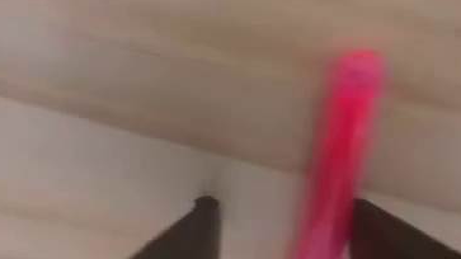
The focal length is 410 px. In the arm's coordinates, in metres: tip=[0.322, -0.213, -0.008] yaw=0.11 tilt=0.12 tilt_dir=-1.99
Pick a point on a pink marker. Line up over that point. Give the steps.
Pink marker: at (334, 194)
Going straight down, the gripper lands at: (287, 215)
Gap right in the image ≈ 0.012 m
Gap up in the image ≈ 0.009 m
Image right, in the arm's axes = (cos(yaw), sin(yaw)) = (cos(0.11), sin(0.11)) = (0.994, 0.110)
Image up, in the arm's axes = (-sin(yaw), cos(yaw)) = (-0.110, 0.994)
Move = gap right * image right + gap up * image up = 0.012 * (0.994, 0.110) + 0.009 * (-0.110, 0.994) = (0.011, 0.010) m
Target = tip + move = (0.322, -0.213) + (0.011, 0.010) = (0.333, -0.203) m
Distance to move = sqrt(0.011^2 + 0.010^2) = 0.015 m
Already lined up (within 0.02 m)? 0.015 < 0.02, so yes
